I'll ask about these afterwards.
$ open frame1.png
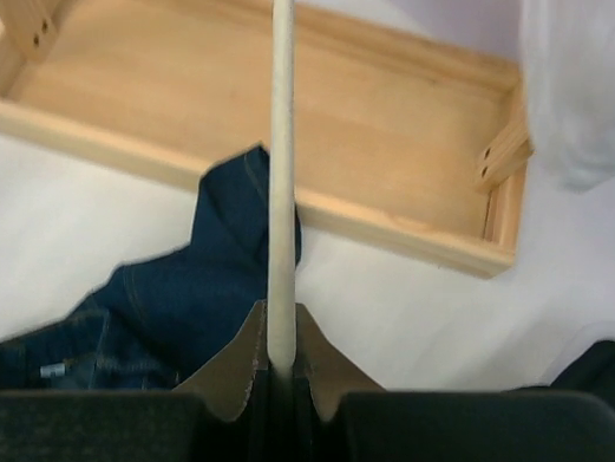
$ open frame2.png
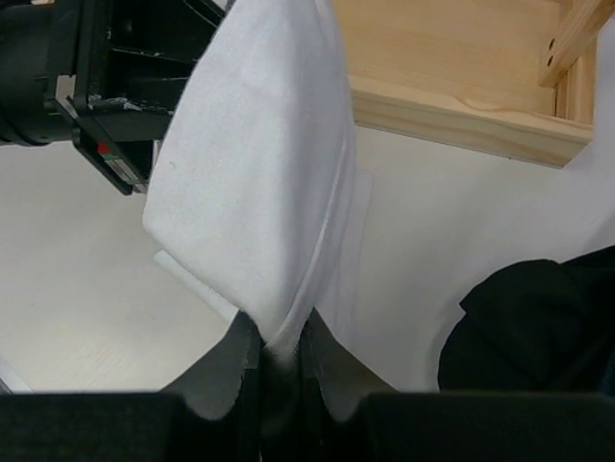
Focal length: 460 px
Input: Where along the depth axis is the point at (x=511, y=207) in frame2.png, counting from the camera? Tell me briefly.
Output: Depth: 456 millimetres.
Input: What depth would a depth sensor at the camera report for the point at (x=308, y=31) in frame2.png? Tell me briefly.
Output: Looks like 137 millimetres.
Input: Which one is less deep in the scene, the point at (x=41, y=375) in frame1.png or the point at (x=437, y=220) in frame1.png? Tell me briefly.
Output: The nearer one is the point at (x=41, y=375) in frame1.png.
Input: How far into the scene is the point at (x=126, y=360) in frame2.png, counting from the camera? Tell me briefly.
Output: About 388 millimetres from the camera.
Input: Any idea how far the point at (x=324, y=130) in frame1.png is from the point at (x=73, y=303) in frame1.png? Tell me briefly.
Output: Around 316 millimetres, point to point.
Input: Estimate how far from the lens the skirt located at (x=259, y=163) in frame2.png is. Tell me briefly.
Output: I'd say 122 millimetres.
